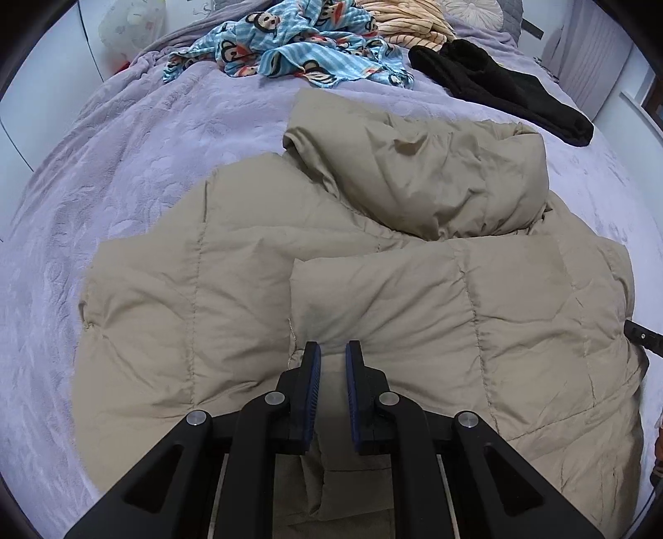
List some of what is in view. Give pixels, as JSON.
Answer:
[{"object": "striped cream garment", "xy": [410, 20]}, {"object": "blue monkey-print blanket", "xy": [298, 45]}]

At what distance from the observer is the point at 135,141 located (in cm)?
23.1

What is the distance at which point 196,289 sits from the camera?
0.114 metres

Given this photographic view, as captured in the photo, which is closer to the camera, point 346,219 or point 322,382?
point 322,382

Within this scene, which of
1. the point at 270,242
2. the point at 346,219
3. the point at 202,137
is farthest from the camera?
the point at 202,137

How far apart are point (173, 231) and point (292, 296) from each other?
91mm

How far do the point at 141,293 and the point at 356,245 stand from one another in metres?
0.124

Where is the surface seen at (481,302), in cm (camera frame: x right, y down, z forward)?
(7.6, 1.0, 11.5)

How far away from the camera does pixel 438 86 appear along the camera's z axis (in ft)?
1.014

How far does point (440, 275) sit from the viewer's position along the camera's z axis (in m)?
0.120

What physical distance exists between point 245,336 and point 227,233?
58 mm

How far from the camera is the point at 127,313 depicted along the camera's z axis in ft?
0.359

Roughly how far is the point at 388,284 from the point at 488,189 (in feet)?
0.385

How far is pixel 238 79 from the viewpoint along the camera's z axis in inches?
11.25

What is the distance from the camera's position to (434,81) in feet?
1.071

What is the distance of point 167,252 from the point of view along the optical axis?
0.398 feet

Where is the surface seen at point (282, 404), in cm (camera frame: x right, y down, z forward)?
(-1.6, 3.8, 7.2)

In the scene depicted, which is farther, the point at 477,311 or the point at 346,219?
the point at 346,219
